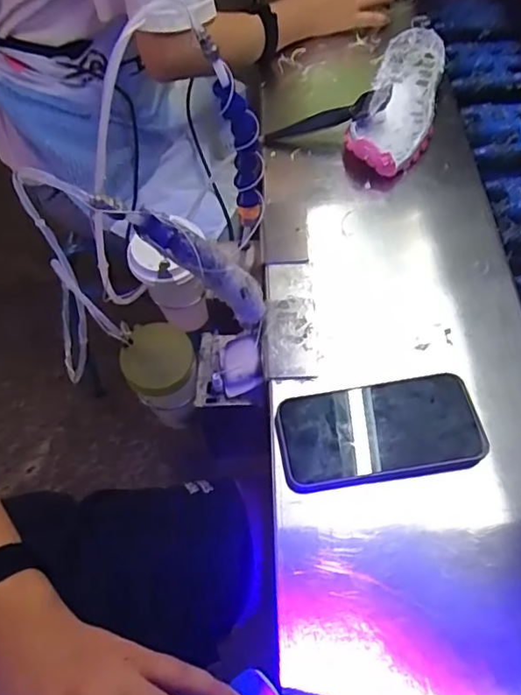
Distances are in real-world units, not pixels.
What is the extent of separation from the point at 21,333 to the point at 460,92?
123.2 centimetres

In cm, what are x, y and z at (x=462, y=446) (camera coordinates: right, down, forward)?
(16.3, 8.0, 43.5)

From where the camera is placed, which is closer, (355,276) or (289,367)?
(289,367)

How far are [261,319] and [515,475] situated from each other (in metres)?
0.26

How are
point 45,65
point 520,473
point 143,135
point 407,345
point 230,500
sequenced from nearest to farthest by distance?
1. point 520,473
2. point 407,345
3. point 230,500
4. point 45,65
5. point 143,135

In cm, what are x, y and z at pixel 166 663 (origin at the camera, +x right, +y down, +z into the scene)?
(-5.5, 18.4, 30.6)

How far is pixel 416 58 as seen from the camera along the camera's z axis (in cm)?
71.1

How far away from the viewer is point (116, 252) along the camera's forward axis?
84.2 centimetres

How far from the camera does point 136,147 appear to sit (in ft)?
2.64

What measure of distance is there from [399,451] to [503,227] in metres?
0.33

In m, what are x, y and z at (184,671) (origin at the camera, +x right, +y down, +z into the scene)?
(-0.044, 0.187, 0.302)

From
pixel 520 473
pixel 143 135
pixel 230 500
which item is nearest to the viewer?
pixel 520 473

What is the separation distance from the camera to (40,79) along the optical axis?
735 millimetres

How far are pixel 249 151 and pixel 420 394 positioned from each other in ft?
0.94

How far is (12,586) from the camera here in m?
0.34

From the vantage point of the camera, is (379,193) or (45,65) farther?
(45,65)

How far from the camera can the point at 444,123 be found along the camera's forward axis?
0.67 metres

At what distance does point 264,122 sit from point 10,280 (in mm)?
1159

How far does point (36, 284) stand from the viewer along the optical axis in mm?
1637

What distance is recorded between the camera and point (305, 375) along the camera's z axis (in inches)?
19.24

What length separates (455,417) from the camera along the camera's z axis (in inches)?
17.70

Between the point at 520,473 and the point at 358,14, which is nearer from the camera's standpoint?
the point at 520,473

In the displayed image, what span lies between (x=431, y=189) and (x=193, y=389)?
0.35 meters
